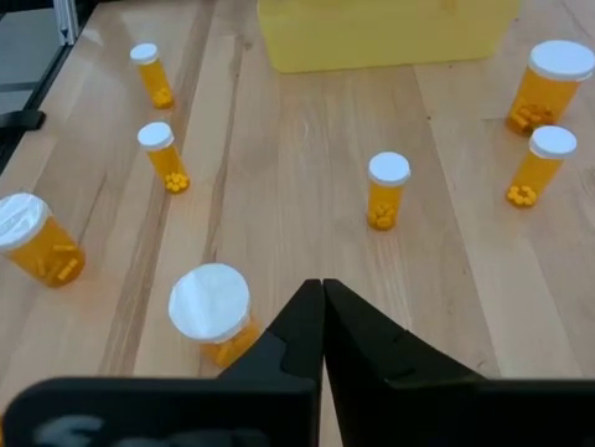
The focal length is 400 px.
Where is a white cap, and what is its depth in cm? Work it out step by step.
Location: (208, 298)
Edges: (169, 302), (248, 302)
Apparent size = 248 - 169 = 79 px
Actual size ≈ 4.4 cm
Depth = focal length × actual size / apparent size = 400 × 4.4 / 79 = 22.3 cm
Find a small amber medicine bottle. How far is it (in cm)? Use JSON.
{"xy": [560, 66], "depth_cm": 29.8}
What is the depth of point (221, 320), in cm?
21.1
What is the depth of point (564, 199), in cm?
30.7
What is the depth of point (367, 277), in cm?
28.8
